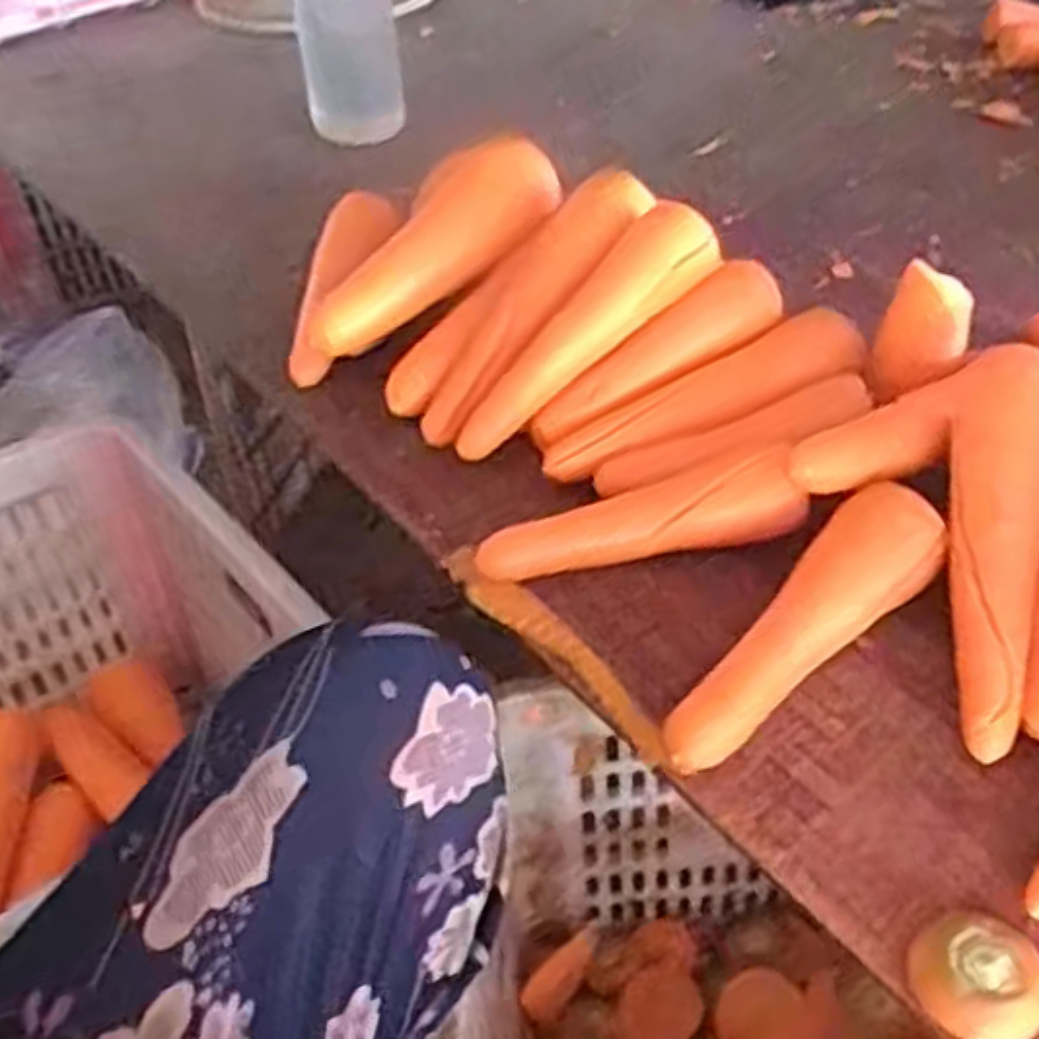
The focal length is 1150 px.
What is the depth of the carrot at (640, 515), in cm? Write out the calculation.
Endpoints: (472, 565), (796, 484)
Physical size: about 18.2 cm
Size in pixels = sqrt((796 - 472)^2 + (565 - 484)^2) = 334 px
Distance = focal length * physical size / size in pixels = 1150 * 18.2 / 334 = 62.7 cm
